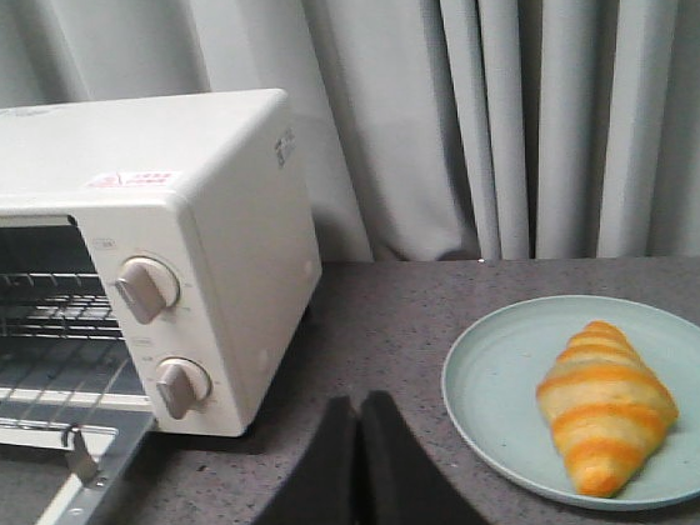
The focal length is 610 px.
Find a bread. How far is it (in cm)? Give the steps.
Position in the image: (608, 406)
Opposite edges: (557, 357), (642, 466)
Size in pixels = sqrt((642 - 557)^2 + (466 - 357)^2) = 138 px
True size: about 8.4 cm
Distance = focal length * true size / size in pixels = 610 * 8.4 / 138 = 37.1 cm
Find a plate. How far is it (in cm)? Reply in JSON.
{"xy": [496, 363], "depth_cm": 47.2}
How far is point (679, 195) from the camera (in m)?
0.562
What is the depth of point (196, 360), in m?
0.376
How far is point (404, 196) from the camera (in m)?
0.618
